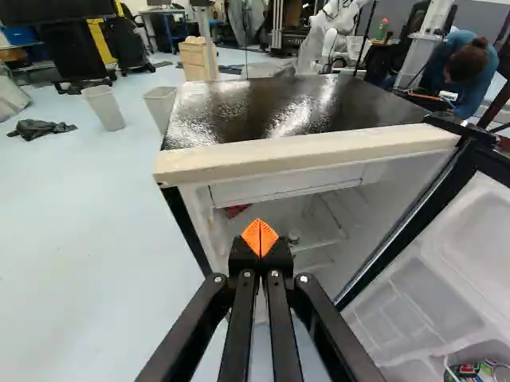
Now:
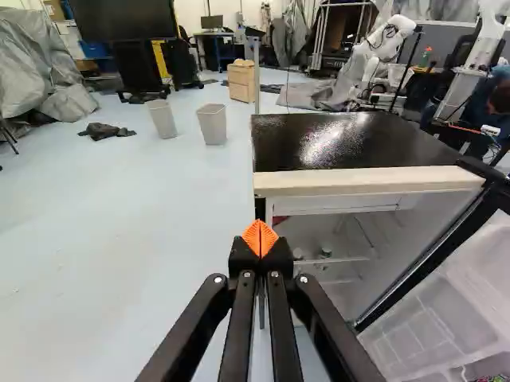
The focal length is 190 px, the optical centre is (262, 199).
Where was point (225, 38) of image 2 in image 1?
[176, 16]
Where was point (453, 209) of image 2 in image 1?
[424, 177]
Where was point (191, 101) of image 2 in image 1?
[141, 87]
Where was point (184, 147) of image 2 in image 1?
[135, 139]
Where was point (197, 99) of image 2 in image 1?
[148, 85]
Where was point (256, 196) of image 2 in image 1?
[162, 184]
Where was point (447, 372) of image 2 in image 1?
[427, 359]
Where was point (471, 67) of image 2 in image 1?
[426, 32]
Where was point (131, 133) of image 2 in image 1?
[70, 128]
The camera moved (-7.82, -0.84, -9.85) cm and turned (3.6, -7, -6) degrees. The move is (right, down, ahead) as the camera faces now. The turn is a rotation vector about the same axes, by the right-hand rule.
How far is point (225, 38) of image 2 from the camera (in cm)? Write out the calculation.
In image 1: (176, 16)
Lens distortion: too large to triangulate
Estimated depth ≈ 578.3 cm
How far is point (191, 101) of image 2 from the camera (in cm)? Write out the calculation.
In image 1: (141, 87)
Lens distortion: small
With the camera's turn undone = (141, 87) rotated by (-3.6, 7, 6) degrees = (185, 99)
Disparity in x = 185 - 191 = -6 px, too small to triangulate
Estimated depth ≈ 387.2 cm
